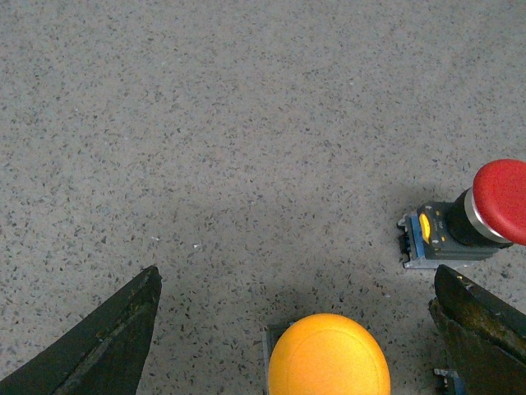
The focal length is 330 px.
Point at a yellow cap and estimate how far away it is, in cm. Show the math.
Pixel: (329, 358)
Edges: (271, 353), (383, 353)
Size in the image = 383 - 271 = 112 px
Actual size ≈ 3.4 cm
Distance from the camera = focal length * actual size / size in the image = 330 * 3.4 / 112 = 10.0 cm
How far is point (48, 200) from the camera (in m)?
0.19
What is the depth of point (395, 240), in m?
0.20
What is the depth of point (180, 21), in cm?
26.2
